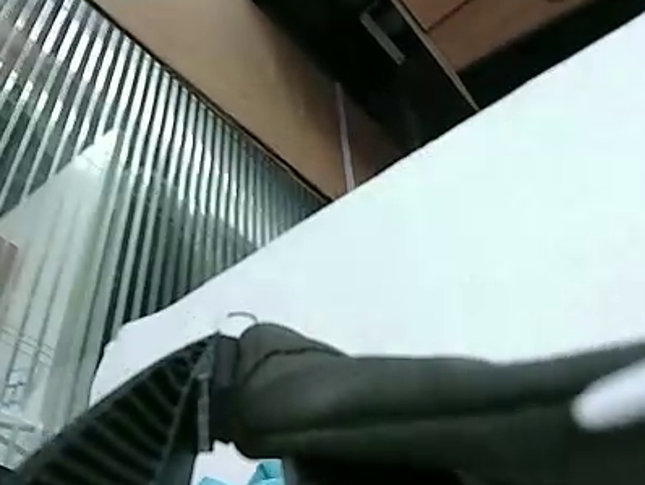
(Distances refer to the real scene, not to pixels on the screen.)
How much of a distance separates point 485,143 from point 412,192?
0.069 m

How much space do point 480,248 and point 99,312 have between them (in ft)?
2.266

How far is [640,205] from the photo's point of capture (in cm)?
46.5

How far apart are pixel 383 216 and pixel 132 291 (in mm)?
642

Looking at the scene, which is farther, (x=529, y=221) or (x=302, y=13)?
(x=302, y=13)

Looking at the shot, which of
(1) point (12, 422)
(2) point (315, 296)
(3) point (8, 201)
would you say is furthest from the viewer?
(3) point (8, 201)

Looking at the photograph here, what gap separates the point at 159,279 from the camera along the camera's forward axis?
121.8 cm

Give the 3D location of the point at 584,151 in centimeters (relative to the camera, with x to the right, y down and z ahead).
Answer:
(18.0, -6.3, 51.8)

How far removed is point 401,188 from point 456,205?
0.066 metres

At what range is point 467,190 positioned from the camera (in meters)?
0.568

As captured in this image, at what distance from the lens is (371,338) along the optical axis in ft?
1.774

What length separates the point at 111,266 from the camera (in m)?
1.135

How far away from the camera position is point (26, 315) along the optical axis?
37.13 inches

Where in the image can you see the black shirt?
(444,407)

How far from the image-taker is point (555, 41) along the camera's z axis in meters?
1.509

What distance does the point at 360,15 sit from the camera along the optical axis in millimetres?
2319

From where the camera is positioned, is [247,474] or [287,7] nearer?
[247,474]

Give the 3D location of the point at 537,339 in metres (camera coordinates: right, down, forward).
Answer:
(0.130, 0.059, 0.454)
